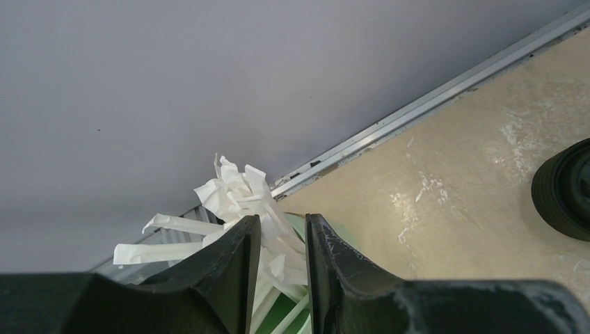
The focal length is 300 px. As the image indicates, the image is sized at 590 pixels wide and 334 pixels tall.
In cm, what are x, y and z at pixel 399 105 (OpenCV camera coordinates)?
(13.5, -8.7, 40.6)

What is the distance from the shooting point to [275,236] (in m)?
0.162

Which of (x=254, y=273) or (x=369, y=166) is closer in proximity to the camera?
(x=254, y=273)

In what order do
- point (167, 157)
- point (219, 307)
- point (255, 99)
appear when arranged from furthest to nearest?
point (167, 157)
point (255, 99)
point (219, 307)

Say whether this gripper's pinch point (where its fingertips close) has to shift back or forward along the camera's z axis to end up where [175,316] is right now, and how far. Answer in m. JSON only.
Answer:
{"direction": "back", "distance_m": 0.100}

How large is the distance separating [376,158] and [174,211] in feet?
0.955

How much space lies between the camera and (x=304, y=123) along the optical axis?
354 mm

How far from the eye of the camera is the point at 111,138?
0.248 m

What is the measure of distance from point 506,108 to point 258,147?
281 millimetres

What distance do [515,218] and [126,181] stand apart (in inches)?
15.90

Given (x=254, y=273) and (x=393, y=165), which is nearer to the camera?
(x=254, y=273)

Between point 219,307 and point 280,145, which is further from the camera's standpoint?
point 280,145

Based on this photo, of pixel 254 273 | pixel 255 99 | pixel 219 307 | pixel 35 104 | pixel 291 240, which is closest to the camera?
pixel 219 307

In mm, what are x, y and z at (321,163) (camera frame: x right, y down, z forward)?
(30, -9, 411)

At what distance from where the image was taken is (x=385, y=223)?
0.348 meters

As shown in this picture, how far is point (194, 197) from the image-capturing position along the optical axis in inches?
16.36

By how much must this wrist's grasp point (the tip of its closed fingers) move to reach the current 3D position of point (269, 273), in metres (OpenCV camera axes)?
(-0.008, 0.030, 0.010)

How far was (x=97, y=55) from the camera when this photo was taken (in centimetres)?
18.1

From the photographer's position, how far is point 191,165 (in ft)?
1.101

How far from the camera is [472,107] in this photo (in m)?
0.337

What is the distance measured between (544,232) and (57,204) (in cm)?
48.6

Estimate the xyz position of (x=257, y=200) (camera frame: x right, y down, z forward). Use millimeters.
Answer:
(-23, 16, 159)

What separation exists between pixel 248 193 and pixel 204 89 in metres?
0.122

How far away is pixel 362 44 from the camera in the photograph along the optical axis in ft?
0.884

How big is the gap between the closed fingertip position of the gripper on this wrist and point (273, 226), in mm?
15

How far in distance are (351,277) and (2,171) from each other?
0.294 metres

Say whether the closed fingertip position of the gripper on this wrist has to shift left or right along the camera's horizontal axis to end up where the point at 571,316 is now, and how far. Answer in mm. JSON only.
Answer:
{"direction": "right", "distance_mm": 36}
